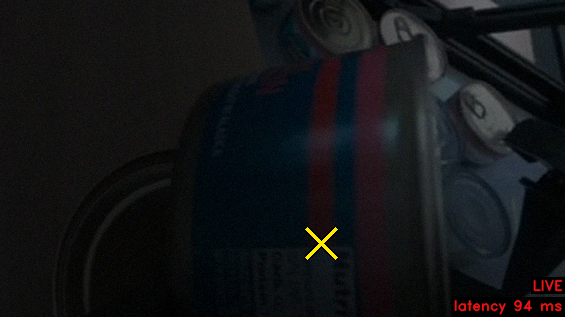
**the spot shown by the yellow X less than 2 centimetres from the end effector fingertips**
no

